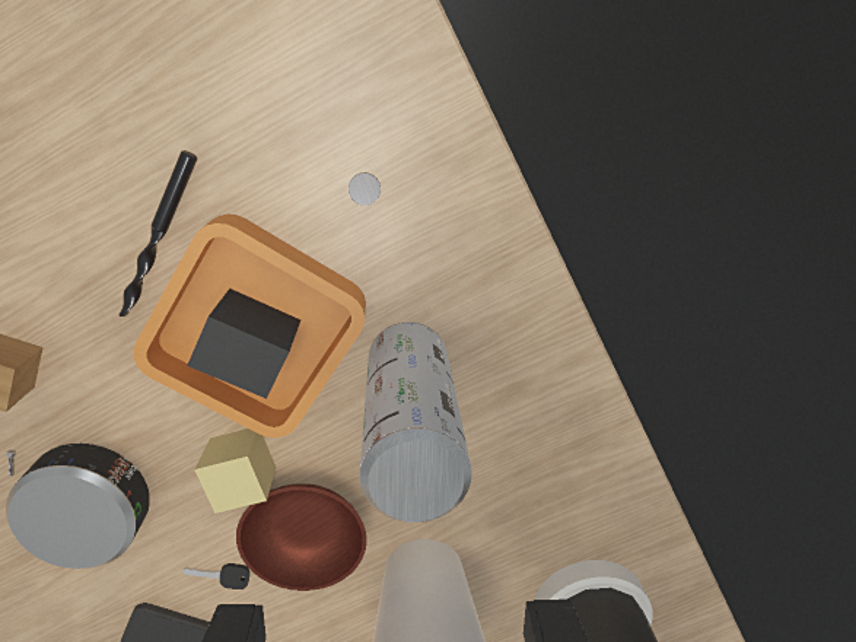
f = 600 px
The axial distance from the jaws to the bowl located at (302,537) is 0.253 metres.
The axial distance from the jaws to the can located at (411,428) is 0.130 metres.
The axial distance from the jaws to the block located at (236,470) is 0.222 metres.
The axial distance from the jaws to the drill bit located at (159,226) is 0.250 metres.
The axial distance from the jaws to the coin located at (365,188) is 0.259 metres.
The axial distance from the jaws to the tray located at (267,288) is 0.257 metres.
